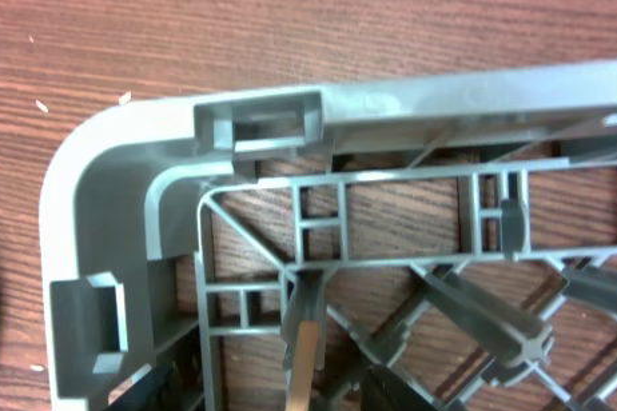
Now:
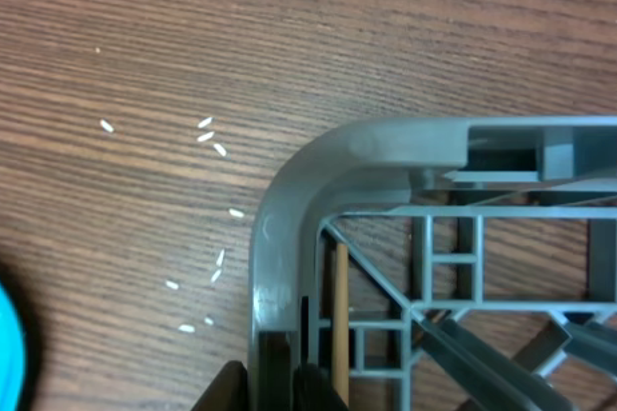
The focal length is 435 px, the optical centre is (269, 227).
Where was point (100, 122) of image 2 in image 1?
[36, 103]
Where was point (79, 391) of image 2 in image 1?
[30, 340]
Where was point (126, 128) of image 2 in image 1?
[58, 108]
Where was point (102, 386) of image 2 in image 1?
hidden
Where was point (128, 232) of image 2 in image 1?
hidden
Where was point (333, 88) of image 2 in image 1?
[235, 60]
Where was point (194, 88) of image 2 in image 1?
[114, 68]
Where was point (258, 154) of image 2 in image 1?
hidden
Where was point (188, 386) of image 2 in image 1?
hidden
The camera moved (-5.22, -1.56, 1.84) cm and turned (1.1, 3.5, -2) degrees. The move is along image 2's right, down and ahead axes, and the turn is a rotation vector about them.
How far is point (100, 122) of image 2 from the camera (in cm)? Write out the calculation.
Same point in image 1: (36, 103)
Lens distortion: small
Without the rotation = (36, 103) rotated by (-1.1, -3.5, 2) degrees = (7, 99)
Shift in x = 7 − 100 = -93 px
Pixels from centre = 7 − 269 = -262 px
Depth = (focal length × move right − pixels from centre × move ahead) / shift = (435 × (-5.22) − (-262) × 1.84) / (-93) = (-2270.7 − (-482.08)) / (-93) = -1788.62 / (-93) = 19.2 cm
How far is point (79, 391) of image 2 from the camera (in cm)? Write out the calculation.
Same point in image 1: (30, 340)
Lens distortion: small
Without the rotation = (30, 340) rotated by (-1.1, -3.5, 2) degrees = (-11, 344)
Shift in x = -11 − 79 = -90 px
Pixels from centre = -11 − 269 = -280 px
Depth = (focal length × move right − pixels from centre × move ahead) / shift = (435 × (-5.22) − (-280) × 1.84) / (-90) = (-2270.7 − (-515.2)) / (-90) = -1755.5 / (-90) = 19.5 cm
